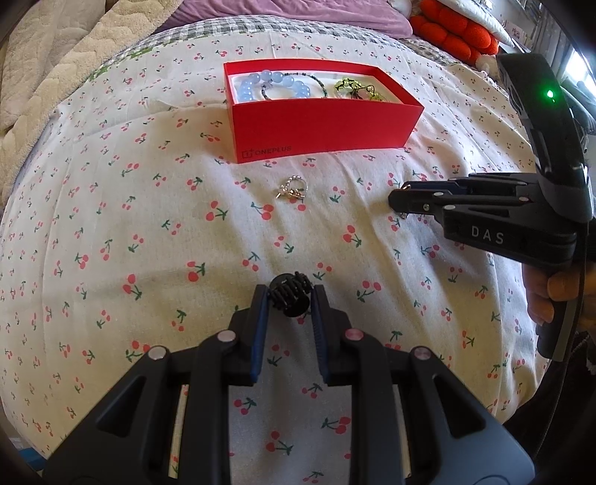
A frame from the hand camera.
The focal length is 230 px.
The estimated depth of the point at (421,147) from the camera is 21.9 cm.
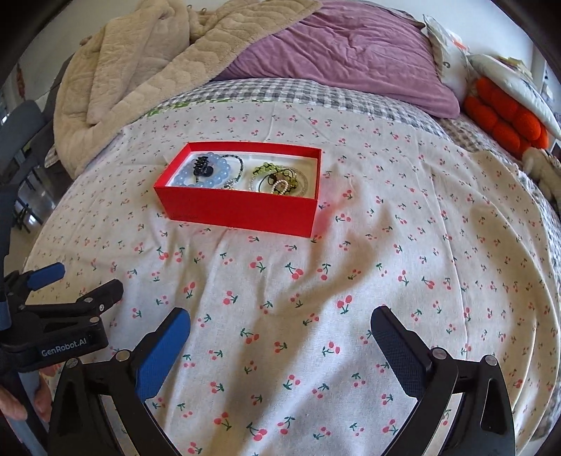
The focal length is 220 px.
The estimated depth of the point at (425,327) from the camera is 16.7 cm.
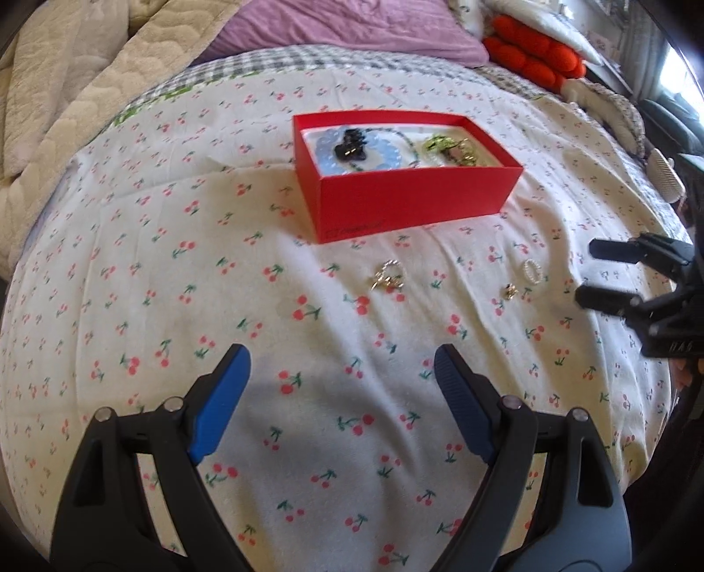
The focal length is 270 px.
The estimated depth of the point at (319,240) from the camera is 18.5 cm.
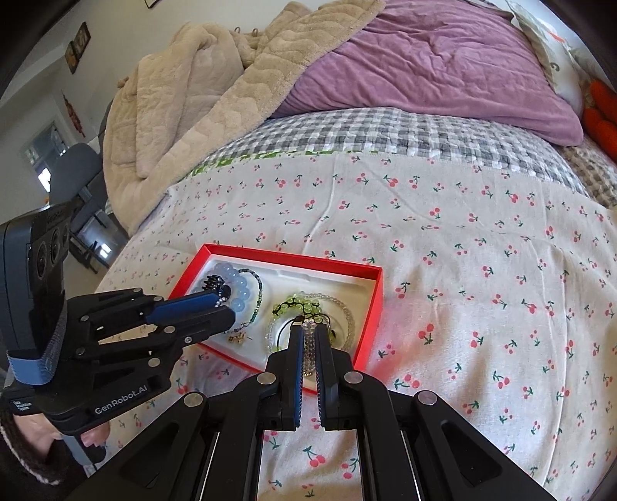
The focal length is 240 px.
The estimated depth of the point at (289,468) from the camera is 13.1 cm.
